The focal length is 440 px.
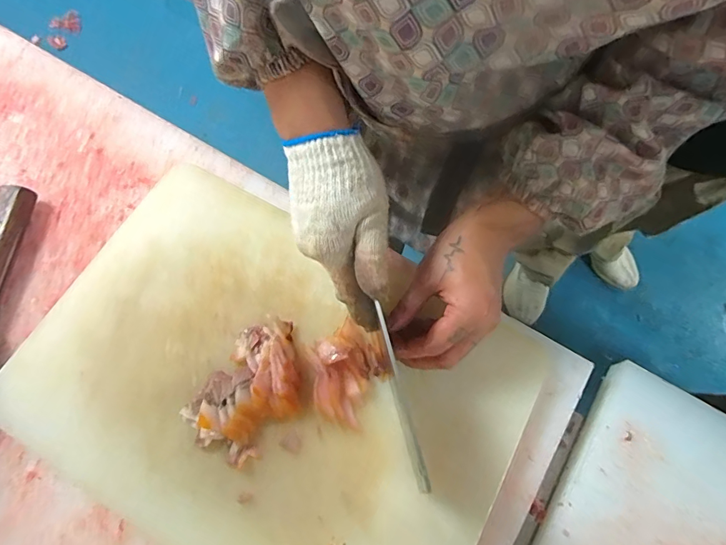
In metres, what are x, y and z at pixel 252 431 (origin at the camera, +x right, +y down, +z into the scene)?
(-0.098, 0.142, 0.391)

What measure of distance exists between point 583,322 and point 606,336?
0.072 m

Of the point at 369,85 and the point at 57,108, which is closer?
the point at 369,85

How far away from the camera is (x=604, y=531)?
15.25 inches

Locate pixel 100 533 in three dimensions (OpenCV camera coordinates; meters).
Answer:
(-0.236, 0.234, 0.394)

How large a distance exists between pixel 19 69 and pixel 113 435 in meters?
0.514

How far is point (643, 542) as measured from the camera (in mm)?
387

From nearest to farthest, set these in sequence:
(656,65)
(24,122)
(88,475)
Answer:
(656,65) → (88,475) → (24,122)

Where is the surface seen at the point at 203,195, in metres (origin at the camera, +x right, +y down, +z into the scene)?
(-0.178, -0.086, 0.489)

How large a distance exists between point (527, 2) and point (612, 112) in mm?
156

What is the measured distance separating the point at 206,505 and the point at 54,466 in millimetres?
159

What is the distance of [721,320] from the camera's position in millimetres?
1332

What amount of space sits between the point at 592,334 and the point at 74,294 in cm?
133.0

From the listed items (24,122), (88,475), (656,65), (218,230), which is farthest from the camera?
(24,122)

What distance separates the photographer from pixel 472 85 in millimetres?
305

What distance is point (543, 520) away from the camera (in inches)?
16.46

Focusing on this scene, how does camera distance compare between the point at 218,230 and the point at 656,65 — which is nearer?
the point at 656,65

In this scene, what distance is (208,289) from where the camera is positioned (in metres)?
0.451

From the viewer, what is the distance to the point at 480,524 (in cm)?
37.1

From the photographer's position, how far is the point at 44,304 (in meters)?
0.478

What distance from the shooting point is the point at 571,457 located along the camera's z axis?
0.437 m

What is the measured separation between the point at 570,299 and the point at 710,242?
0.550 meters

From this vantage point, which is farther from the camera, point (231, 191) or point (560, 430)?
point (231, 191)
